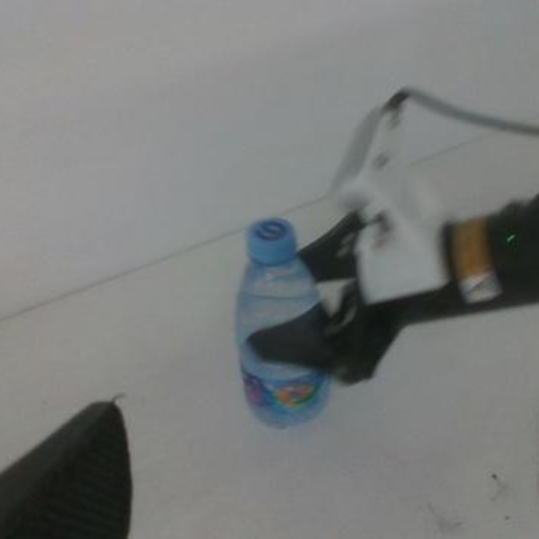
distance, fingertips to the bottle at pixel [286, 388] (inches): 14.2
